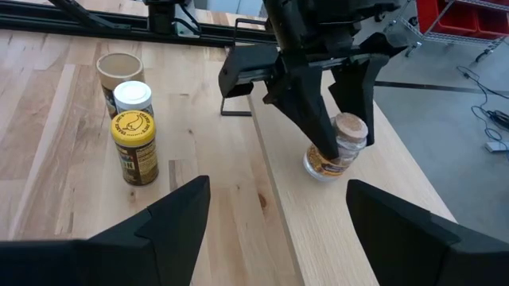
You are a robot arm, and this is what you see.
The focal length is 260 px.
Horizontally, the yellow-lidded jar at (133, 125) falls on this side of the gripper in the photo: left
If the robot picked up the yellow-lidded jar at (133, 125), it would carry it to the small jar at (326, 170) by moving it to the right in the frame.
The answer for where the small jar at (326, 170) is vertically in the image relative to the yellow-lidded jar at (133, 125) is down.
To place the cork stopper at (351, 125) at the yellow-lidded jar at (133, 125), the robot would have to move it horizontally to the left in the image.
